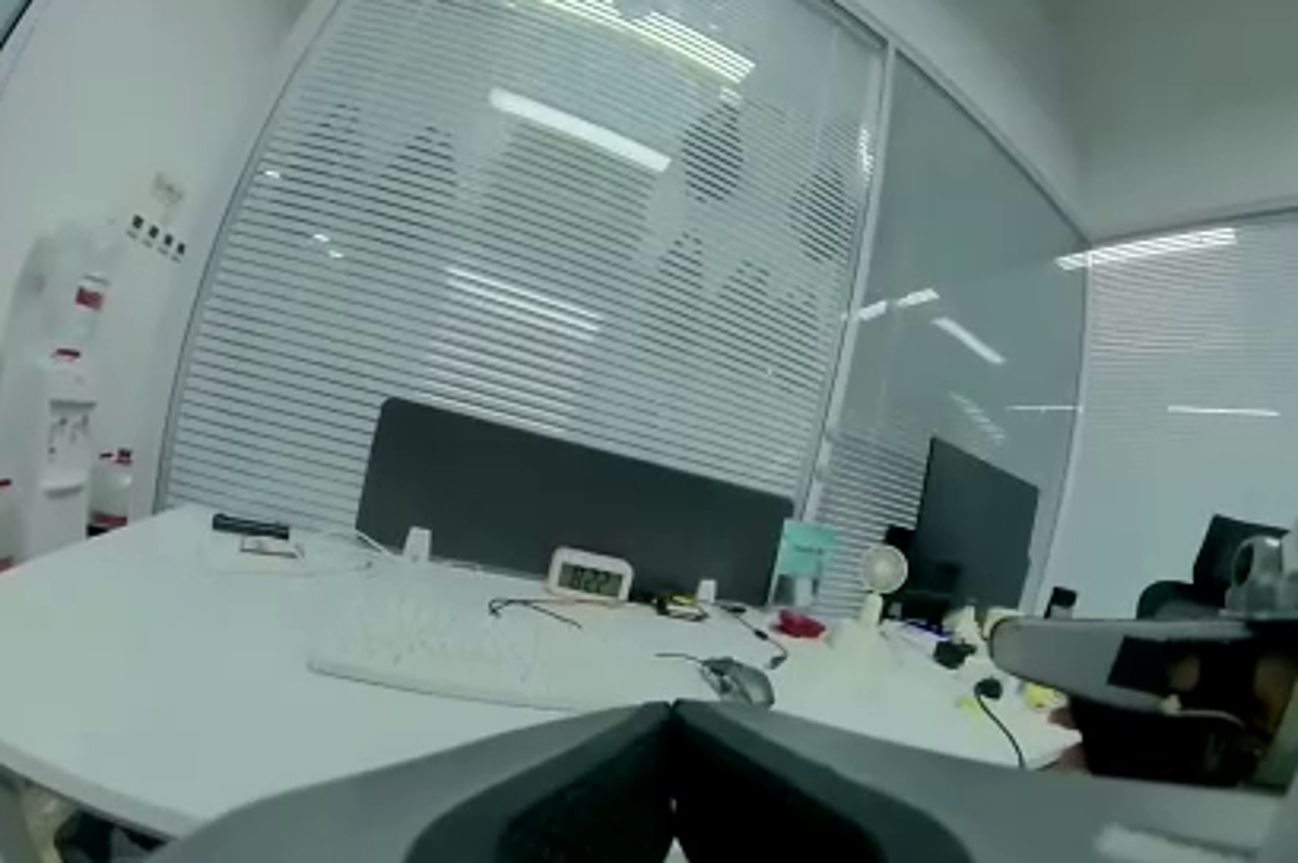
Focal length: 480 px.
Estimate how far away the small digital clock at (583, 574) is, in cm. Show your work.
Real size ≈ 13.8 cm
Endpoints: (549, 566), (629, 586)
Size in the image = √((629 - 549)² + (586 - 566)²) = 82 px
Depth = focal length · real size / size in the image = 480 · 13.8 / 82 = 80.8 cm
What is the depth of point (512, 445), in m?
0.76
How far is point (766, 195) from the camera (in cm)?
99.3
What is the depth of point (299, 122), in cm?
59.4
